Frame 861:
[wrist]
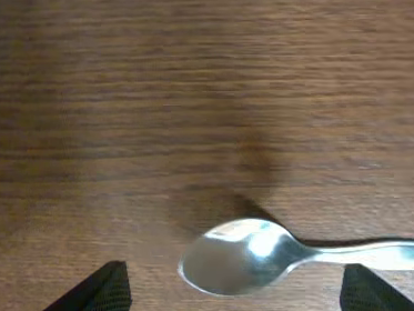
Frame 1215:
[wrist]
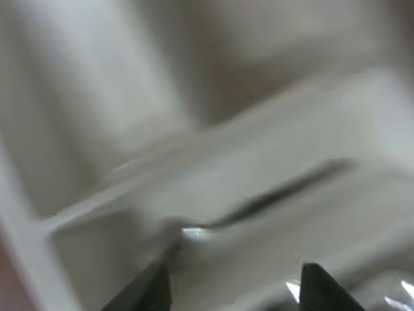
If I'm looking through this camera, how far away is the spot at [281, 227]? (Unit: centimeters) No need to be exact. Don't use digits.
Twenty-two centimetres.
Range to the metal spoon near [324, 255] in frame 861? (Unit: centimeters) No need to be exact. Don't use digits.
Thirteen centimetres.
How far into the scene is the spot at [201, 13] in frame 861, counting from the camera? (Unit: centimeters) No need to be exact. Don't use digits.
Thirteen centimetres.
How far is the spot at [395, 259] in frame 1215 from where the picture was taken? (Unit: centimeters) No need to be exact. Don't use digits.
Twenty-one centimetres.
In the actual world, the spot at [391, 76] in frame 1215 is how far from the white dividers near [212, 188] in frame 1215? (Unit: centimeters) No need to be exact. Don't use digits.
Twelve centimetres.
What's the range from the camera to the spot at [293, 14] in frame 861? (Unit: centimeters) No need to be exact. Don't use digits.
Thirteen centimetres.
